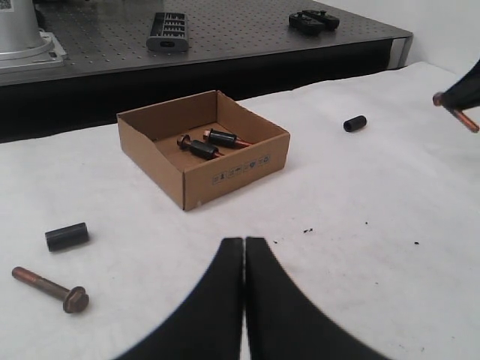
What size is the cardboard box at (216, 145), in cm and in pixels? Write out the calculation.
Physical size ≈ 17.6 cm
Endpoints: (138, 165), (283, 129)
Apparent size = sqrt((283 - 138)^2 + (165 - 129)^2) = 149 px
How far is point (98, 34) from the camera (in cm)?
66.2
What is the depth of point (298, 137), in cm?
52.6
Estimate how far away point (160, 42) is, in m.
0.610
